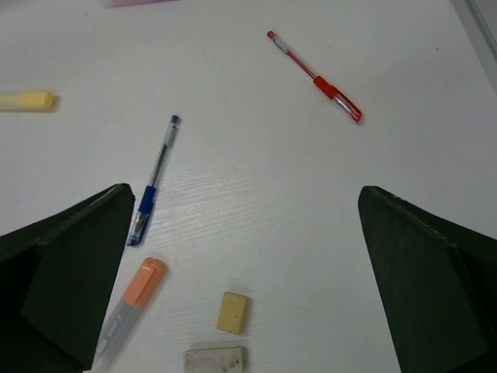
How much left-right adjustment before the fingers are lined up with the red pen seen at (x=315, y=76)? Measure in millimetres.
=> Right: 75 millimeters.
Estimate how far the metal rail seen at (x=491, y=14) sits to the left or right of the gripper tips. Measure in millimetres.
=> Right: 260 millimeters.
Find the distance between the metal rail seen at (x=491, y=14) and the camera. Measure in millimetres.
=> Roughly 400 millimeters.
How far does the hand have to reach forward to get level with the red pen seen at (x=315, y=76)? Measure in millimetres.
=> Roughly 238 millimeters.
